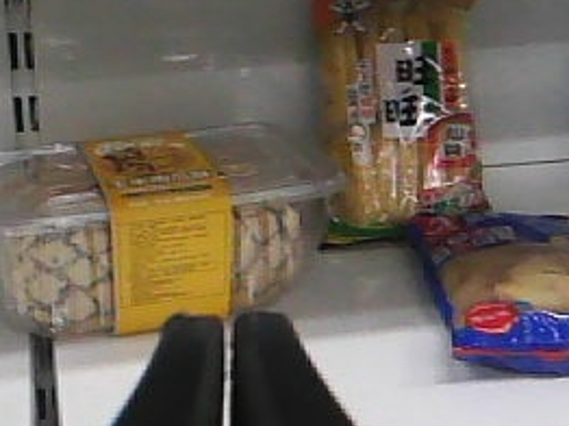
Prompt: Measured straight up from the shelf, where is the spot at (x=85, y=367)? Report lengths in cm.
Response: Its height is 0.0 centimetres.

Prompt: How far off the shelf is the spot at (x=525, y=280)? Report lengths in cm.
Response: Its height is 3.7 centimetres.

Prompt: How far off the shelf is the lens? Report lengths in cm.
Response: The camera is at 31.1 centimetres.

